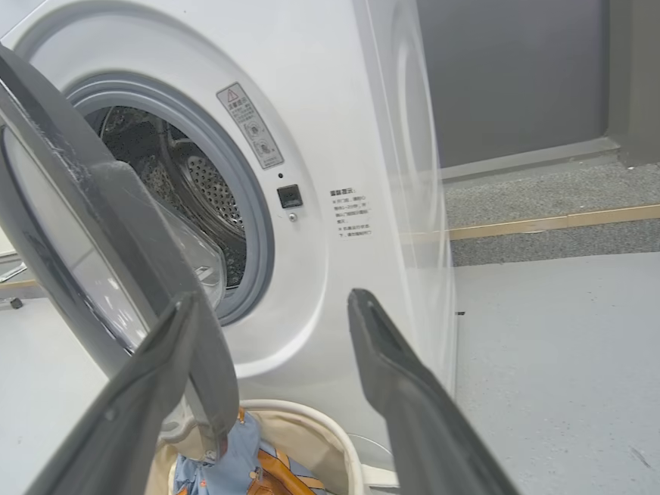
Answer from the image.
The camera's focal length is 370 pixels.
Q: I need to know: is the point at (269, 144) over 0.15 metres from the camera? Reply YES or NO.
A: YES
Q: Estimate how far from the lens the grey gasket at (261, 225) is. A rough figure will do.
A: around 0.40 metres
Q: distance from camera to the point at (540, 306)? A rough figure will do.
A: around 0.87 metres
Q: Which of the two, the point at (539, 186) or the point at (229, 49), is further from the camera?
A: the point at (539, 186)
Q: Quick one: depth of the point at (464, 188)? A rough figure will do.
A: around 1.24 metres
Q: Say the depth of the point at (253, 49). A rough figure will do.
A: around 0.30 metres
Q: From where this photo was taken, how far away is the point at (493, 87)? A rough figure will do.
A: around 1.19 metres
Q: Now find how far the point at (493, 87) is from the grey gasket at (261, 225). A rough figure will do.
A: around 1.07 metres
